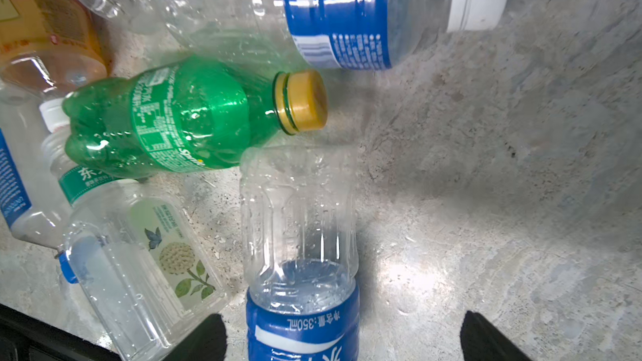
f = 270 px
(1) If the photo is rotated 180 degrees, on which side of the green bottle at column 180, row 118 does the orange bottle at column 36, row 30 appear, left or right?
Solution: Right.
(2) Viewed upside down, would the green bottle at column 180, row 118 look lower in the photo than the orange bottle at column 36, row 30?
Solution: No.
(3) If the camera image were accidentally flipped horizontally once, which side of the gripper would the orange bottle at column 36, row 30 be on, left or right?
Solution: Right.
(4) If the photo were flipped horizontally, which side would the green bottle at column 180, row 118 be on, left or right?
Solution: Right.
